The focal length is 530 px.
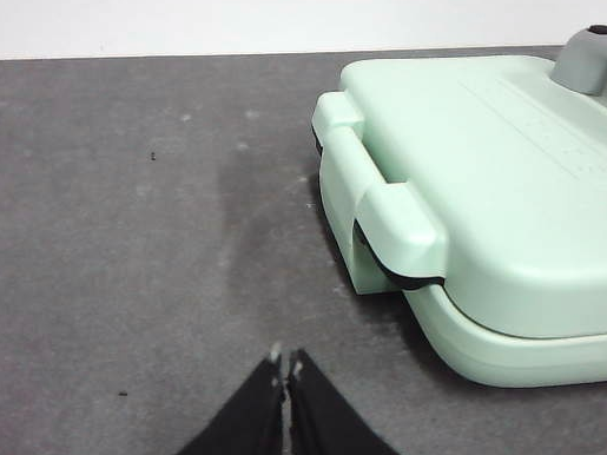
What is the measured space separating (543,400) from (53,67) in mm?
598

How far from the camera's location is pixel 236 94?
56.2cm

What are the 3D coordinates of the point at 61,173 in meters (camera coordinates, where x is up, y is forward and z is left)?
(0.041, 0.410, 0.186)

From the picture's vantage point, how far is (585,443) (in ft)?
0.763

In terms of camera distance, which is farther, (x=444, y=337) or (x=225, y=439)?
(x=444, y=337)

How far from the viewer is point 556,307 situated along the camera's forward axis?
0.205 metres

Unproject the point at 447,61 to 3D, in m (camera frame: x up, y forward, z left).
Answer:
(0.120, 0.395, -0.104)

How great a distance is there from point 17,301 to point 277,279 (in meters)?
0.145

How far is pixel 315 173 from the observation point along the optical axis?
16.80 inches

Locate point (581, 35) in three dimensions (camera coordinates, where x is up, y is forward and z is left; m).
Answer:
(0.116, 0.333, -0.168)

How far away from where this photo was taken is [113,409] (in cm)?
23.7

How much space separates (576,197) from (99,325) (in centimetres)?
23.9

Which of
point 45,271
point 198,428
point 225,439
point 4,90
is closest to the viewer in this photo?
point 225,439

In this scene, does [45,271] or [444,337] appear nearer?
[444,337]

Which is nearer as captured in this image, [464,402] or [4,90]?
[464,402]

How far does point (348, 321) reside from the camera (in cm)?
28.9

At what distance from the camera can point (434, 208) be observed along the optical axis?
0.242 meters

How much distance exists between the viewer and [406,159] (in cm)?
27.6

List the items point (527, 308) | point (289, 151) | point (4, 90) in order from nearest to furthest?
1. point (527, 308)
2. point (289, 151)
3. point (4, 90)

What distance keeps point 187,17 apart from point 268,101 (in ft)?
0.615

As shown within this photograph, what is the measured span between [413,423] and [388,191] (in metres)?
0.106

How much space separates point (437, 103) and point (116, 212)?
224 mm

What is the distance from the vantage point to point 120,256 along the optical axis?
1.076ft
